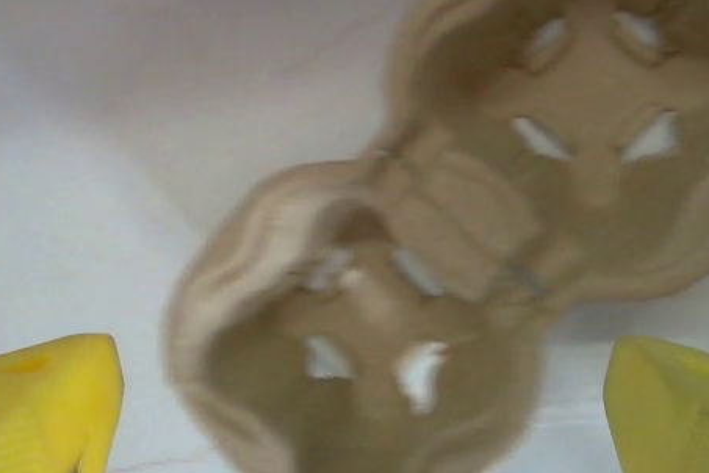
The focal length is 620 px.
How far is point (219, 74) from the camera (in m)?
0.236
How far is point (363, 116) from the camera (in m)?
0.221
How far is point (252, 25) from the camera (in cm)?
23.2
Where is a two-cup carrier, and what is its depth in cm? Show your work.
Position in the image: (517, 194)
Edges: (386, 74), (616, 300)
Size in the image = √((616 - 386)² + (300 - 74)²) = 322 px
Real size ≈ 8.6 cm
Distance = focal length · real size / size in the image = 620 · 8.6 / 322 = 16.6 cm
